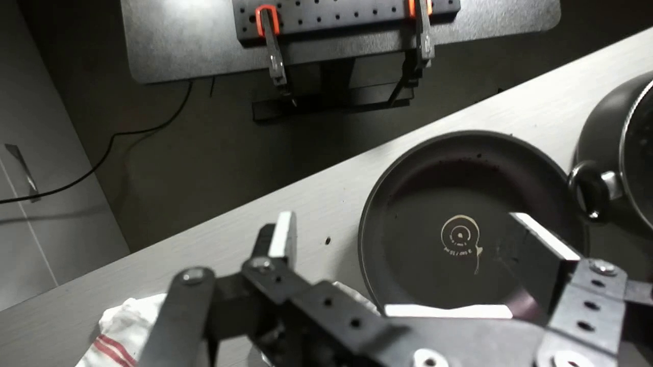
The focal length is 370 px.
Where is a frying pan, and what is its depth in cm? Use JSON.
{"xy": [475, 175], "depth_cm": 54.7}
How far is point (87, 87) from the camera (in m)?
1.456
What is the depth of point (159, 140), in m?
1.453
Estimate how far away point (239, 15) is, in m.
0.511
